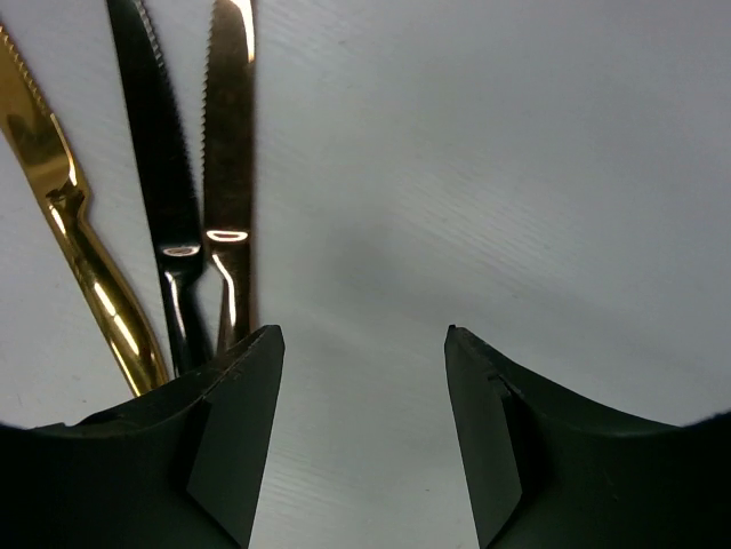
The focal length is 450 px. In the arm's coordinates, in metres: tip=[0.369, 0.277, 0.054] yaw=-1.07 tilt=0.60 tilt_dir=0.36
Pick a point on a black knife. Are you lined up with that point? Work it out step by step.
Black knife: at (158, 142)
Spot straight below the gripper: (353, 295)
Error right in the picture: about -0.071 m
Error up in the picture: about 0.063 m
Picture right, in the arm's axes = (cos(yaw), sin(yaw)) = (cos(-1.07), sin(-1.07)) = (0.480, -0.877)
Picture up, in the arm's axes = (-sin(yaw), cos(yaw)) = (0.877, 0.480)
Move = error right * picture right + error up * picture up = -0.071 * (0.480, -0.877) + 0.063 * (0.877, 0.480) = (0.021, 0.093) m
Goal = tip + move = (0.369, 0.277) + (0.021, 0.093) = (0.390, 0.370) m
Distance to move = sqrt(0.021^2 + 0.093^2) = 0.095 m
Lined up (within 0.02 m)? 0.095 >= 0.02, so no
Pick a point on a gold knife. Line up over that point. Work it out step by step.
Gold knife: at (31, 128)
Spot straight below the gripper: (353, 295)
Error right in the picture: about -0.116 m
Error up in the picture: about 0.068 m
Picture right, in the arm's axes = (cos(yaw), sin(yaw)) = (cos(-1.07), sin(-1.07)) = (0.480, -0.877)
Picture up, in the arm's axes = (-sin(yaw), cos(yaw)) = (0.877, 0.480)
Move = error right * picture right + error up * picture up = -0.116 * (0.480, -0.877) + 0.068 * (0.877, 0.480) = (0.004, 0.134) m
Goal = tip + move = (0.369, 0.277) + (0.004, 0.134) = (0.373, 0.411) m
Distance to move = sqrt(0.004^2 + 0.134^2) = 0.134 m
Already lined up (within 0.02 m)? 0.134 >= 0.02, so no
